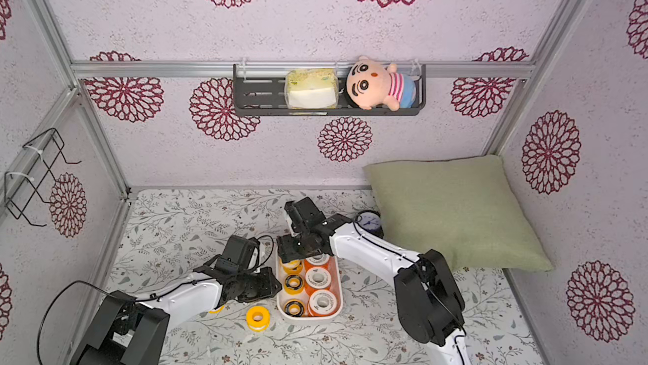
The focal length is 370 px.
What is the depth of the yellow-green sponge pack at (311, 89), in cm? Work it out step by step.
Opposite edges: (285, 89), (337, 89)
Physical size ≈ 12.9 cm
Size in pixels = 337 - 285 = 52 px
Distance from the camera = focal length · physical size / size in pixels = 370 · 12.9 / 52 = 91.8 cm
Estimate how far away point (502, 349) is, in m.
0.896
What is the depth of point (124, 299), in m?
0.504
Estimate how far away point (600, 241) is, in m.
0.792
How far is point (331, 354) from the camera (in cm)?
88.7
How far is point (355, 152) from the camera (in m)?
1.198
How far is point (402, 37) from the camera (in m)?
0.914
